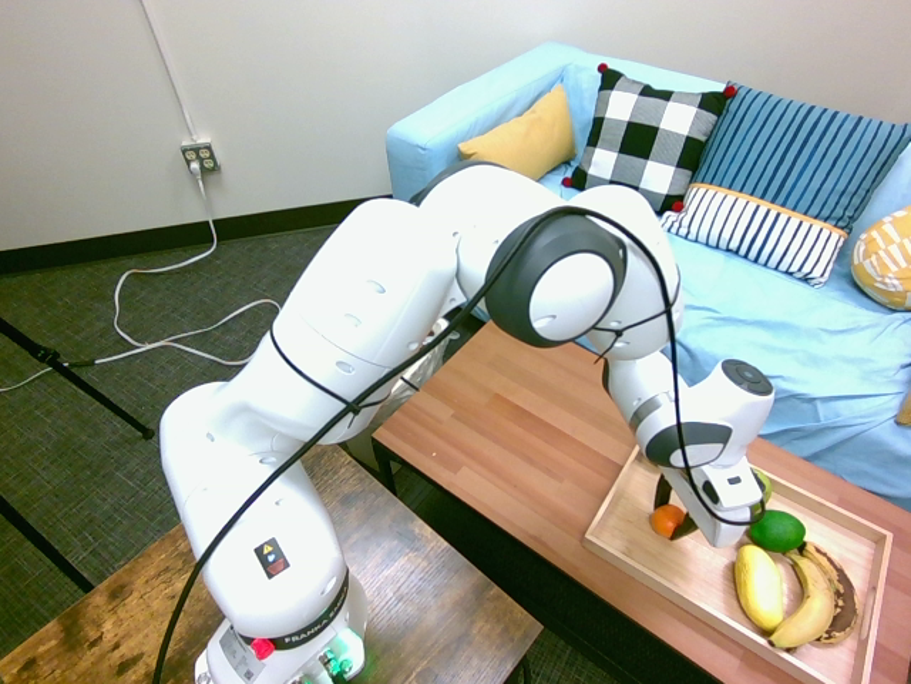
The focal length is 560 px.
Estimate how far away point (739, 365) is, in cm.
70.7
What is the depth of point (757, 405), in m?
0.689
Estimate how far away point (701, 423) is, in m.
0.680
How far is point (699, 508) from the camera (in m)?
0.813
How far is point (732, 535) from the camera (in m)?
0.766
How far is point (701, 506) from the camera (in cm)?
81.0
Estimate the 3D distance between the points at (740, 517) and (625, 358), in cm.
36.0
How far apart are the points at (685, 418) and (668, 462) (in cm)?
6.2
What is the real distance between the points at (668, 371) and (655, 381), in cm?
3.0
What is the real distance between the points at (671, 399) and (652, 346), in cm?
18.8
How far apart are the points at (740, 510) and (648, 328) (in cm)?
38.9
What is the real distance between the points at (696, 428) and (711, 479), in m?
0.124
